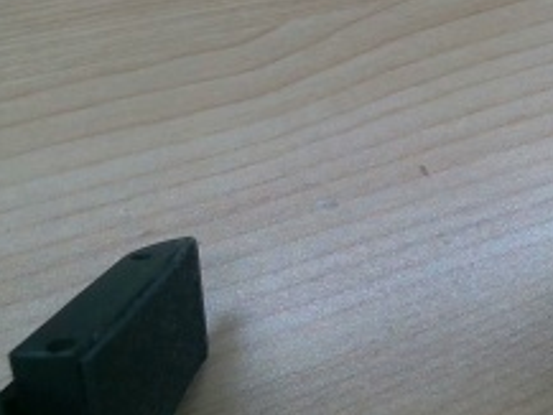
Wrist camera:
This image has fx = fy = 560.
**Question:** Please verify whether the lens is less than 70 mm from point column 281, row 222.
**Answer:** No

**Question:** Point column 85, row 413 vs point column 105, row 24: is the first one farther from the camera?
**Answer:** No

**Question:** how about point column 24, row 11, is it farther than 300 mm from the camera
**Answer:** No

